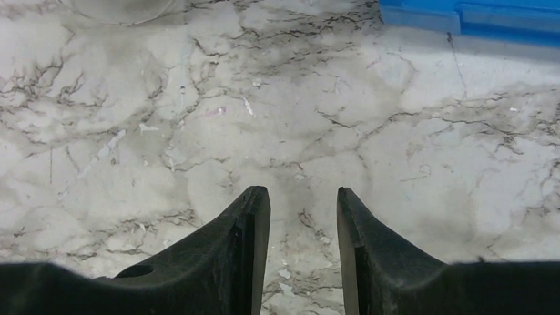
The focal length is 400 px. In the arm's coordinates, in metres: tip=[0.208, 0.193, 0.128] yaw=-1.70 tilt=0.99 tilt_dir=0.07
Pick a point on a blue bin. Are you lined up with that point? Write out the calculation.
Blue bin: at (529, 11)
Where the gripper would land if lowered straight down: (359, 190)
Gap right in the image ≈ 0.095 m
Gap up in the image ≈ 0.086 m
Image right, in the arm's axes = (cos(yaw), sin(yaw)) = (cos(-1.70), sin(-1.70)) = (-0.129, -0.992)
Image up, in the arm's axes = (-sin(yaw), cos(yaw)) = (0.992, -0.129)
Move = gap right · image right + gap up · image up = 0.095 · (-0.129, -0.992) + 0.086 · (0.992, -0.129) = (0.073, -0.105) m
Target = tip + move = (0.208, 0.193) + (0.073, -0.105) = (0.281, 0.088) m
Length of the move = √(0.073² + (-0.105)²) = 0.128 m
Lined up (within 0.02 m)? 0.128 ≥ 0.02, so no
